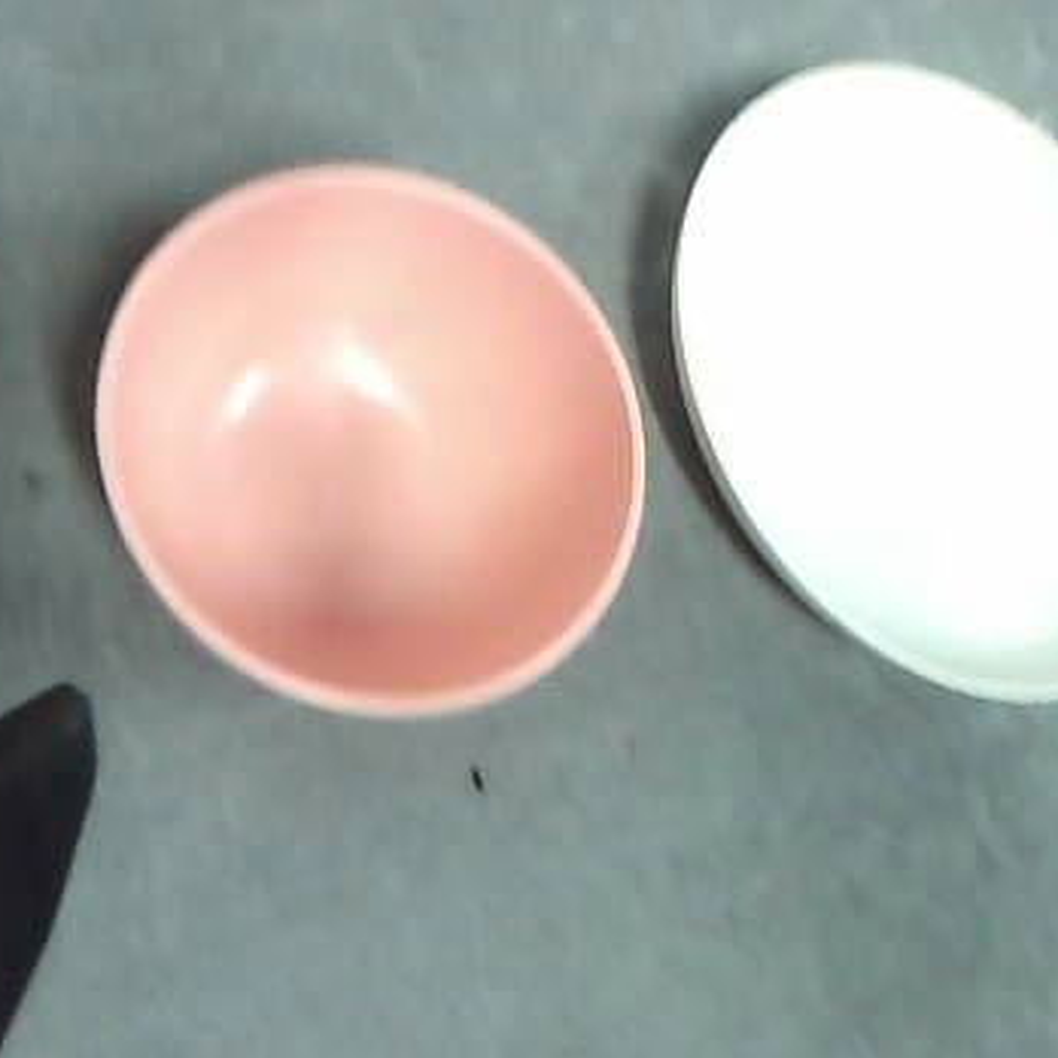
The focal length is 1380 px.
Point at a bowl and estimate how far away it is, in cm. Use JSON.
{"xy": [366, 414], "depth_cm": 35.0}
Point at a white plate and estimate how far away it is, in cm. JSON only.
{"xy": [947, 405], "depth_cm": 44.0}
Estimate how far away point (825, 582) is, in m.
0.392
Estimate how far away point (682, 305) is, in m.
0.383
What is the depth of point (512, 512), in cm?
33.7
